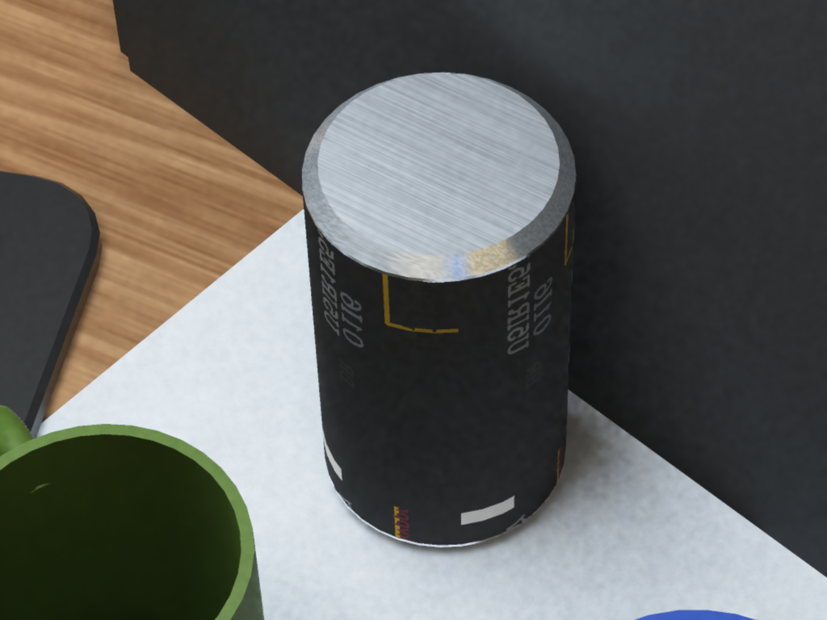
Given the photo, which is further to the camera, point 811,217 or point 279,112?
point 279,112

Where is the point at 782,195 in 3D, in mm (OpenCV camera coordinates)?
(85, -26, 618)

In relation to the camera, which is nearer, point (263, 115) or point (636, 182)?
point (636, 182)

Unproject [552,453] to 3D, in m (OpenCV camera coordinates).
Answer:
(0.037, 0.038, 0.707)

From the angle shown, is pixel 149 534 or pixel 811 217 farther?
pixel 149 534

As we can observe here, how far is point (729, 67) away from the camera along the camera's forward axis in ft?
1.977

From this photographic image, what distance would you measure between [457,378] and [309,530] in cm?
8.9

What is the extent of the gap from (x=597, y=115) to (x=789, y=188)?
60mm

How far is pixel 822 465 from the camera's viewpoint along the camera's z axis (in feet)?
2.219

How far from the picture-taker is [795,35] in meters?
0.578

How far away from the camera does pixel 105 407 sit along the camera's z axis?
2.457 feet

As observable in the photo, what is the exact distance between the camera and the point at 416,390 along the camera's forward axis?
658mm

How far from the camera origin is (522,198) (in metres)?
0.632

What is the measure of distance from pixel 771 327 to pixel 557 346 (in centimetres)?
5.5

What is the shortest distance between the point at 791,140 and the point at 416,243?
0.090 metres

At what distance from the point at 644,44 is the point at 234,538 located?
5.90 inches

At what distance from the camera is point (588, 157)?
0.668 meters

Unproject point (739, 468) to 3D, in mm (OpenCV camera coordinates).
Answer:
(86, 42, 707)

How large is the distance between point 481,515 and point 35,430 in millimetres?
129

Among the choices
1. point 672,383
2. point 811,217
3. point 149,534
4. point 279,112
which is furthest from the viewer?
point 279,112

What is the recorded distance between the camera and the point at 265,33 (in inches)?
29.56

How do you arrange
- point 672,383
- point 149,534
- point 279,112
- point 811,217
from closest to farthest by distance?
1. point 811,217
2. point 149,534
3. point 672,383
4. point 279,112

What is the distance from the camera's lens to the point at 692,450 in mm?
720
